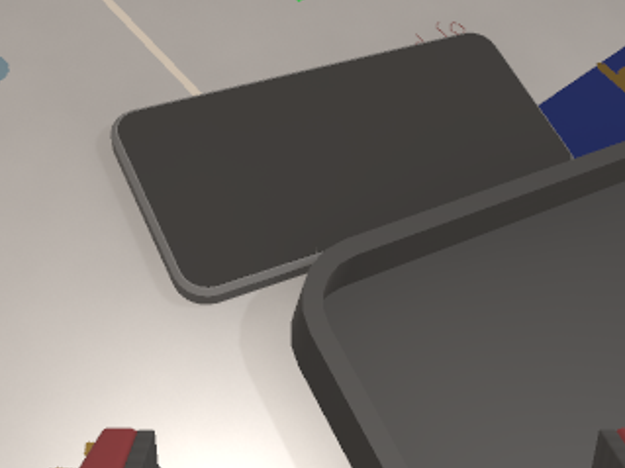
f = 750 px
### Looking at this photo, what's the depth of the tray at (618,327)? A rough figure will do. Tell me briefly.
That's 0.23 m.

### How far back from the lens is the phone at (324,157)? A rough figure will do. Tell me briefly.
The camera is 0.24 m from the phone at (324,157).

### depth of the surface at (306,110) relative to the surface at (569,457), how much more
A rough figure will do. Tell me briefly.
I'd say 0.05 m.

